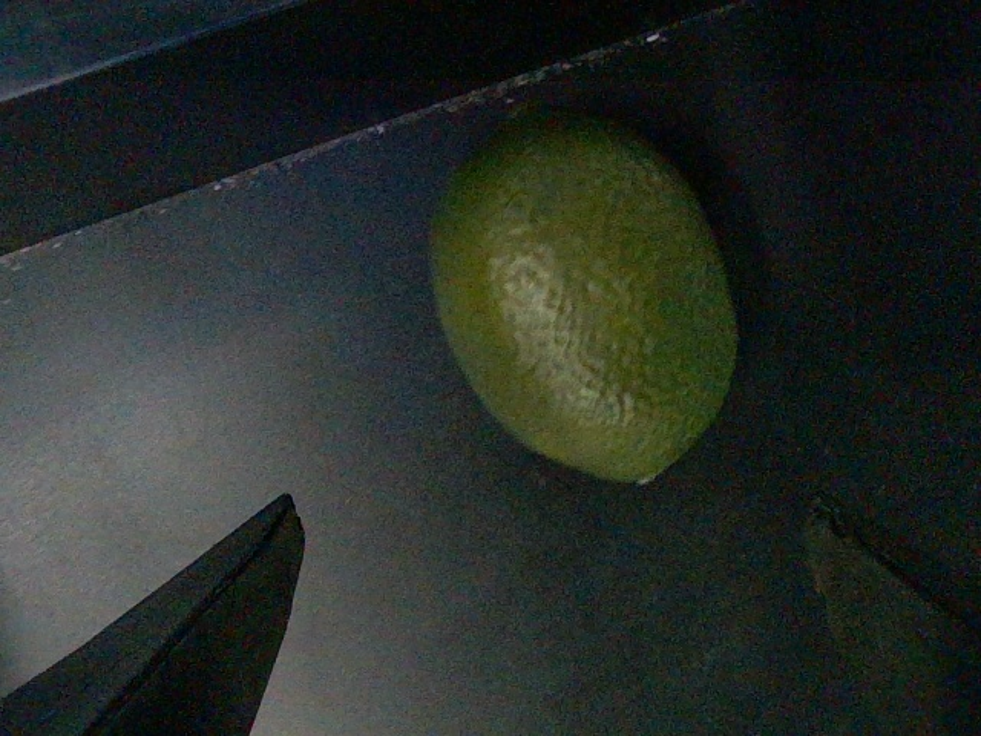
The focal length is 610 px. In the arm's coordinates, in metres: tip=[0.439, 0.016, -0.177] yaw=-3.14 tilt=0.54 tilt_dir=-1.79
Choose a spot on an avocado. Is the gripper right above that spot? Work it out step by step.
Avocado: at (583, 299)
Spot straight below the gripper: (483, 456)
Error right in the picture ≈ 0.010 m
Error up in the picture ≈ 0.037 m
Picture right, in the arm's axes = (cos(yaw), sin(yaw)) = (cos(-3.14), sin(-3.14)) = (-1.000, -0.002)
Picture up, in the arm's axes = (-sin(yaw), cos(yaw)) = (0.002, -1.000)
Move = error right × picture right + error up × picture up = 0.010 × (-1.000, -0.002) + 0.037 × (0.002, -1.000) = (-0.010, -0.037) m
Target = tip + move = (0.439, 0.016) + (-0.010, -0.037) = (0.429, -0.021) m
Distance to move = √((-0.010)² + (-0.037)²) = 0.038 m
Lined up (within 0.02 m)? 0.038 ≥ 0.02, so no
